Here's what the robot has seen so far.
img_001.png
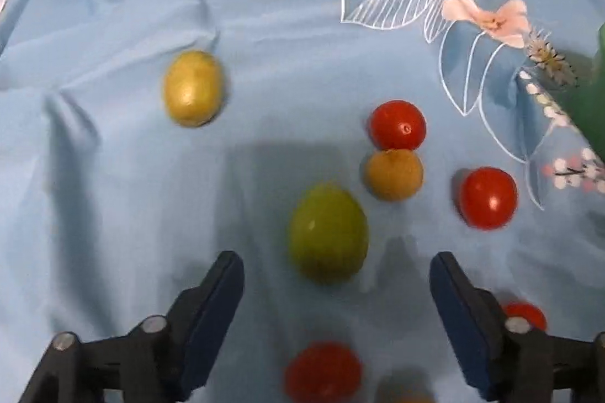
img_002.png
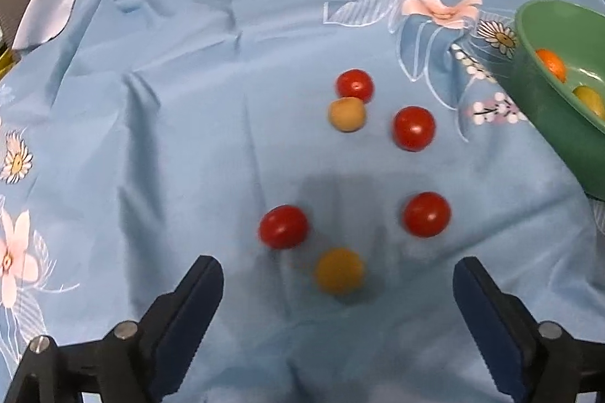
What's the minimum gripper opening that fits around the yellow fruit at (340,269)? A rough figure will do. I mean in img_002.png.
Roughly 3 cm.
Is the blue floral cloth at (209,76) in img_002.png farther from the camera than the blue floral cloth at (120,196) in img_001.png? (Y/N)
Y.
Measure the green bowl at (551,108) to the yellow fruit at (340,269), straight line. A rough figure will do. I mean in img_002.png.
Roughly 17 cm.
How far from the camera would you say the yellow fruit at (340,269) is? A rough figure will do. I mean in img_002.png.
Roughly 17 cm.
